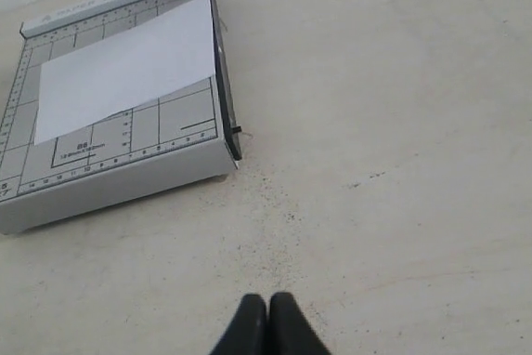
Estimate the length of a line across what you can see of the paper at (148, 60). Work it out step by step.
True span ≈ 14.6 cm
Edges: (39, 107), (211, 33)
Apparent span = √((211 - 39)² + (107 - 33)²) = 187 px
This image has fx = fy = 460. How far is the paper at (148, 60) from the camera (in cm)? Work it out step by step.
Depth = focal length · true span / apparent span = 460 · 14.6 / 187 = 35.9 cm
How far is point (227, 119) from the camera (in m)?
0.301
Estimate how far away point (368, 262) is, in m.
0.255
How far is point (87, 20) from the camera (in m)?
0.421
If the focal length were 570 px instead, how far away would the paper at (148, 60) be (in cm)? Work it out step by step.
Depth = focal length · true span / apparent span = 570 · 14.6 / 187 = 44.5 cm
